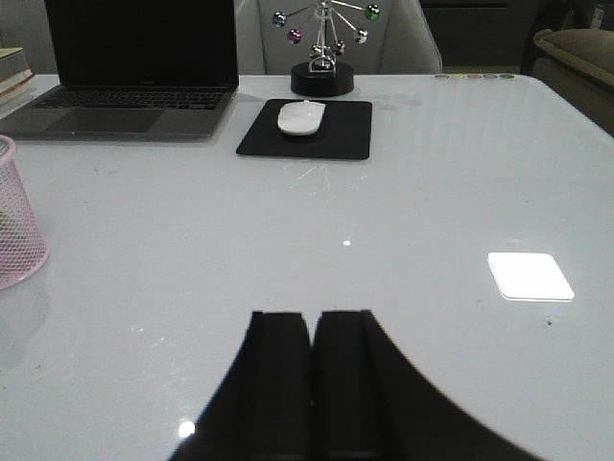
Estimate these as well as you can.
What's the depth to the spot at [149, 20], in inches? The spot at [149, 20] sits about 29.5 inches away.
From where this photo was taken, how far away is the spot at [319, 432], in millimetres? Around 80 millimetres.
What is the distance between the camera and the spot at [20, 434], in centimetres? It's about 26.9 centimetres away.
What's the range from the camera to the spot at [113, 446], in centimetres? The depth is 26.2 centimetres.
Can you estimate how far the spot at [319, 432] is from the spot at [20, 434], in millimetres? That's roughly 264 millimetres.
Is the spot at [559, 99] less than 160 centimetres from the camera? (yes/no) Yes.
